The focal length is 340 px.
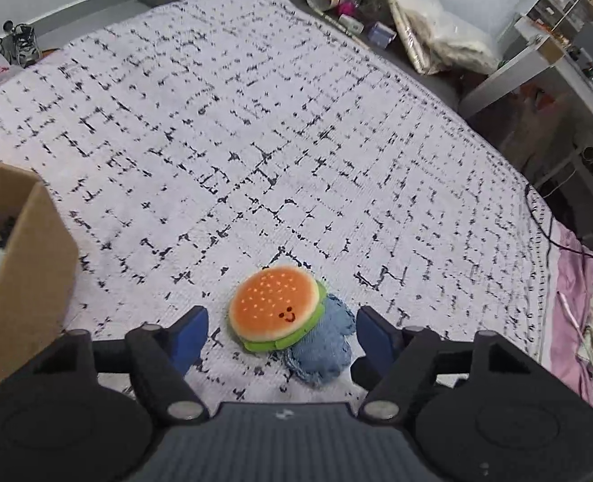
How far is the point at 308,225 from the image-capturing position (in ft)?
0.90

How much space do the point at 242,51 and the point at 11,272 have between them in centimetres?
36.0

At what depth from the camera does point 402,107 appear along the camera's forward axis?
1.401 feet

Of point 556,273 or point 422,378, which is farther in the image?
point 556,273

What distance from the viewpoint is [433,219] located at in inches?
13.28

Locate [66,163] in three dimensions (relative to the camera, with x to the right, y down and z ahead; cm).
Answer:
(-19.0, -6.3, 22.5)

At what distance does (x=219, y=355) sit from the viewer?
205mm

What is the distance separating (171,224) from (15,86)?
0.24 metres

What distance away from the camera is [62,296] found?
6.42 inches

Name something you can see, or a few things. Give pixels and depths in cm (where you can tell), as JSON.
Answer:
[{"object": "blue fabric toy", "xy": [323, 349], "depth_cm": 21.2}, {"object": "cardboard box", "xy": [31, 274], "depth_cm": 12.4}, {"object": "plush burger", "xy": [274, 308], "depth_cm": 19.3}, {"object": "desk", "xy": [580, 81]}, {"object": "patterned bedspread", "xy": [242, 148], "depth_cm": 28.8}]

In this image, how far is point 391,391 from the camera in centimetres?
6.9

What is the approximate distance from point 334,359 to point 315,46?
1.375 ft

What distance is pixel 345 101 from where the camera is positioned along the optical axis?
38.4cm

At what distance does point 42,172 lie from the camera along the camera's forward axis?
8.39 inches

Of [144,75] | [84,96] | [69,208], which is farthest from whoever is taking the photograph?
[144,75]

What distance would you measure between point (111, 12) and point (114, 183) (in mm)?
1361

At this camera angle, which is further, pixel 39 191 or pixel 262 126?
pixel 262 126

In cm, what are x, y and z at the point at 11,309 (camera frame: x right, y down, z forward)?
(-12.7, 3.2, 10.8)
